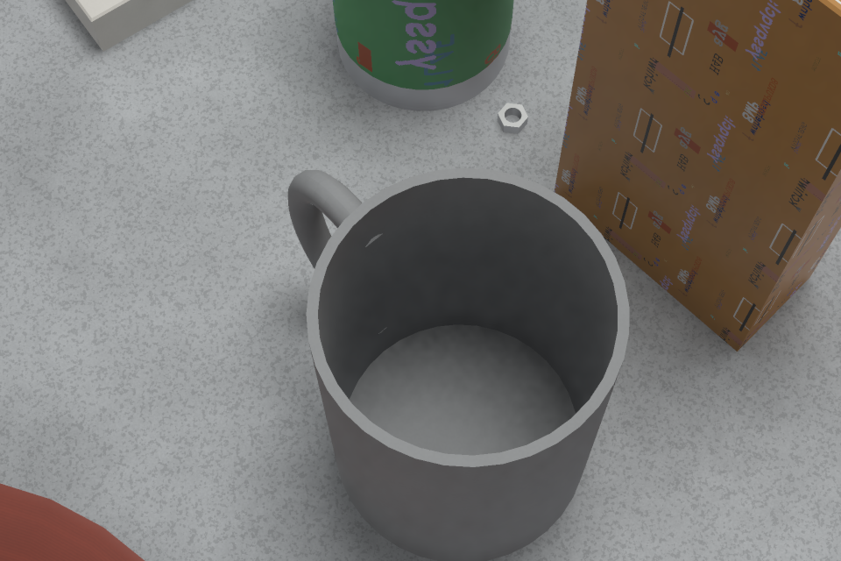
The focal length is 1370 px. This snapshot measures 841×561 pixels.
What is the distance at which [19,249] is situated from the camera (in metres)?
0.48

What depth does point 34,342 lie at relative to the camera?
0.47 meters

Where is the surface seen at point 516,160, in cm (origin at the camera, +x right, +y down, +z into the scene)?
(3.5, -4.3, 49.8)

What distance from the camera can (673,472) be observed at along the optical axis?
0.45 meters

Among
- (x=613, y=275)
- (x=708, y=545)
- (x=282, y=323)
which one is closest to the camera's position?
(x=613, y=275)

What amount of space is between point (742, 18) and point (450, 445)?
17.9cm

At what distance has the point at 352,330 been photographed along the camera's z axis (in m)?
0.42

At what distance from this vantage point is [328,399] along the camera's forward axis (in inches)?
14.06

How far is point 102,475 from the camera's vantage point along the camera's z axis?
45.2cm

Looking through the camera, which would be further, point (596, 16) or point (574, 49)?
point (574, 49)

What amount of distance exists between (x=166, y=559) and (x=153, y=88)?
0.18 metres

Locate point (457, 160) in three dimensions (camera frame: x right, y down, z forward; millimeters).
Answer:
(14, -43, 498)

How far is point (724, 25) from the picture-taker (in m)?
0.34

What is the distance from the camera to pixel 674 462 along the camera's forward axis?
0.45 metres

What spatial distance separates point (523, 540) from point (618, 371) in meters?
0.10

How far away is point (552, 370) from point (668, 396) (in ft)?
0.13

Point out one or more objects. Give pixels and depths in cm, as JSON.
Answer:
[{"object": "nut", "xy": [515, 111], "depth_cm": 50.3}]

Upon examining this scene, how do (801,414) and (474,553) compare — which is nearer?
(474,553)
